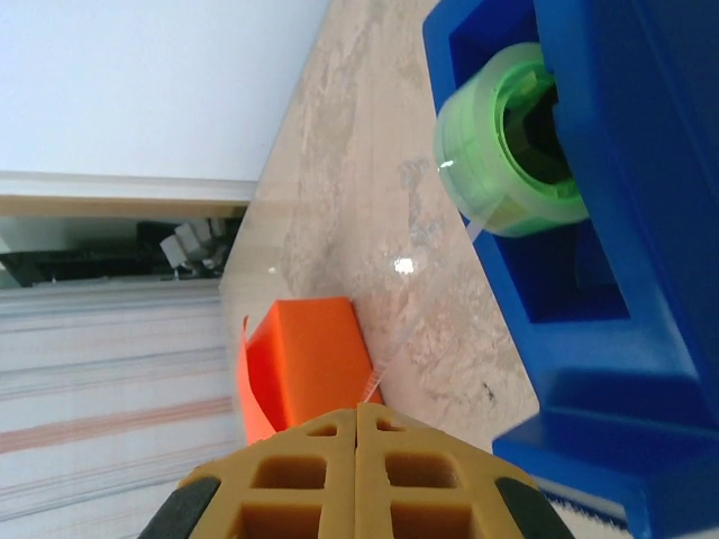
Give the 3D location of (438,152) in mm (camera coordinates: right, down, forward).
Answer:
(21, -30, 114)

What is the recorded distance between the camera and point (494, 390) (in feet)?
0.704

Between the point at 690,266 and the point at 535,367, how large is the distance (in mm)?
50

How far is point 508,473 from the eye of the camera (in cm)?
6.5

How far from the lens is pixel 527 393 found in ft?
0.644

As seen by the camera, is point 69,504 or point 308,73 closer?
point 308,73

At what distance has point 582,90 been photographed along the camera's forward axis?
9.2 cm

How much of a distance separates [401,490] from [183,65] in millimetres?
527

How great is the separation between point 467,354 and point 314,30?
1.310ft

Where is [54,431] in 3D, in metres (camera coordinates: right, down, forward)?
(-0.532, 0.290, 0.771)

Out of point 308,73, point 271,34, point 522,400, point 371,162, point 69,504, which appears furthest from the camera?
point 69,504

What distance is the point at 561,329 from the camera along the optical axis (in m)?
0.117

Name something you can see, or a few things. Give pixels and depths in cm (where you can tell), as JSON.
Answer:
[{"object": "thin clear tape strip", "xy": [421, 309]}, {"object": "green roll", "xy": [494, 157], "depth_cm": 10.1}, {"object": "parcel", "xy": [309, 348], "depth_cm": 31.1}]

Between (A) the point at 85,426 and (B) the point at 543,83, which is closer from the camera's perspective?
(B) the point at 543,83

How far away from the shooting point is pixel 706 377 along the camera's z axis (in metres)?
0.092

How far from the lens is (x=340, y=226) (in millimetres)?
369

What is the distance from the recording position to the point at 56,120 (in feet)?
1.677

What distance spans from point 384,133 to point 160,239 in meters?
3.514
